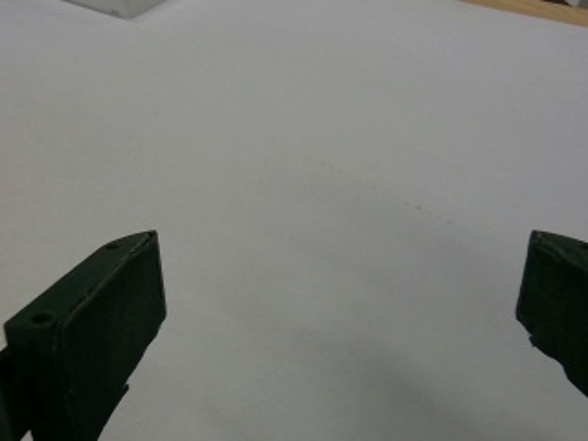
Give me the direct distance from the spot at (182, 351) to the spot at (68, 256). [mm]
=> 68
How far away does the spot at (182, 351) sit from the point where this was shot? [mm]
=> 140
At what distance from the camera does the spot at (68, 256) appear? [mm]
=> 167
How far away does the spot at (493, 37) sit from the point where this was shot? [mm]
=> 286
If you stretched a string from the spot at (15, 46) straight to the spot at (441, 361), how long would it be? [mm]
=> 334
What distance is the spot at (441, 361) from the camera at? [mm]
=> 136
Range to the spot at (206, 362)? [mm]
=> 137
